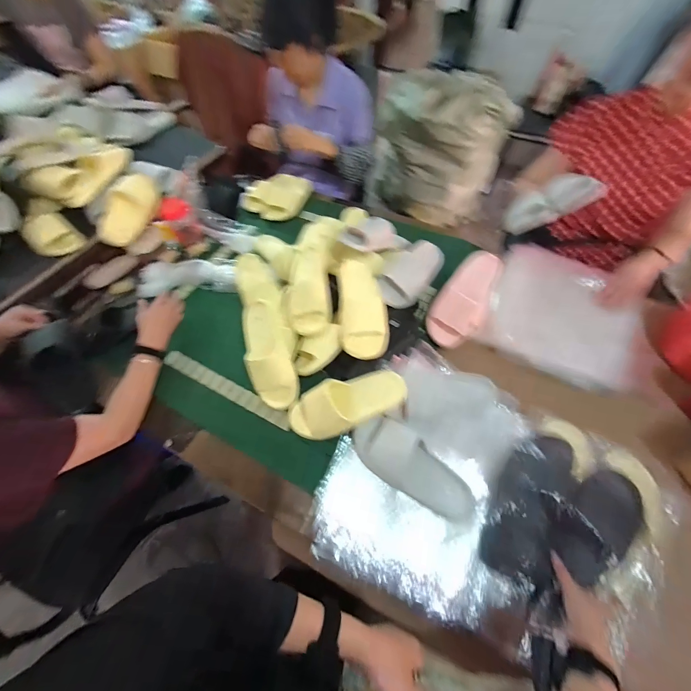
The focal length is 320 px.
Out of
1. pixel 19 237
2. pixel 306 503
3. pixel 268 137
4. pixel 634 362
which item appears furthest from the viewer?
pixel 268 137

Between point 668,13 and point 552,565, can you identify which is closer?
point 552,565

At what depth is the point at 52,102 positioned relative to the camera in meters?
1.296

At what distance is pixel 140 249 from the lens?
97.5 centimetres

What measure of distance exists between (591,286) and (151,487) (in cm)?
127.3

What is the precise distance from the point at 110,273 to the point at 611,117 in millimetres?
1444

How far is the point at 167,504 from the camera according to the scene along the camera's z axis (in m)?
1.145

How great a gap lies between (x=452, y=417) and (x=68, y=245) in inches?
45.06

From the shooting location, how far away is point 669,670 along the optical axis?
483mm

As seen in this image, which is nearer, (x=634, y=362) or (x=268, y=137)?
(x=634, y=362)

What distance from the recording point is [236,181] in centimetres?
120.7

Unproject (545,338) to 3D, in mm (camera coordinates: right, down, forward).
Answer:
(539, -19, 860)

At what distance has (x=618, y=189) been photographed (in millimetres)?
870

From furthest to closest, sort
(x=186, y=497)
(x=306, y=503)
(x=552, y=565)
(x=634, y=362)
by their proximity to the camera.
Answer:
(x=186, y=497)
(x=634, y=362)
(x=306, y=503)
(x=552, y=565)

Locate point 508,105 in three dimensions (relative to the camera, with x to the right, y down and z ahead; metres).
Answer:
(0.746, -1.100, 1.458)

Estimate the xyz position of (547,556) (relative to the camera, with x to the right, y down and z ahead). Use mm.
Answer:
(334, 349, 526)

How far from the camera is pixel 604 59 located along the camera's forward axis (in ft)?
4.743

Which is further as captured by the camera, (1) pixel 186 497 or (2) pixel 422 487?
(1) pixel 186 497

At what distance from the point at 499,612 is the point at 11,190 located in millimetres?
1490

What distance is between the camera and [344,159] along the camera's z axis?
1.109 meters

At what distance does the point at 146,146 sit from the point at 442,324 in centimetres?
121.0

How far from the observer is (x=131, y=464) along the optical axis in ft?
2.730

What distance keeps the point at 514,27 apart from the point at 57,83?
2127 millimetres
